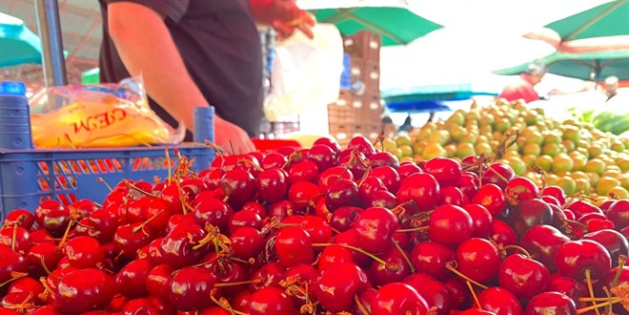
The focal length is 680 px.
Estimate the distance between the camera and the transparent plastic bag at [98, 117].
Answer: 119.2 cm
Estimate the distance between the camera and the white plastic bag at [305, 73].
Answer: 210.4 cm
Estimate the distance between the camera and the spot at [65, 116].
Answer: 118.2 cm
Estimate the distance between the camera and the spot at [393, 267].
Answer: 74.5 cm
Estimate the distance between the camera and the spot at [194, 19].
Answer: 148.7 cm
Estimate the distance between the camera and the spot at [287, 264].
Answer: 76.3 cm
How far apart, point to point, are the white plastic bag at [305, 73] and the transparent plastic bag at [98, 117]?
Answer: 99.5 cm
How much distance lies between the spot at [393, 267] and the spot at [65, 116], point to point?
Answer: 70.4 cm
